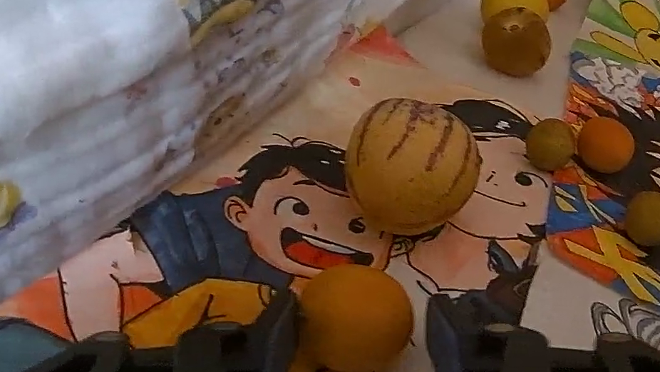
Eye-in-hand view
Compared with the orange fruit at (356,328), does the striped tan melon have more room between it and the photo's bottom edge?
Yes

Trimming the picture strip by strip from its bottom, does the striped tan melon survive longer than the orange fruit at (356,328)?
Yes

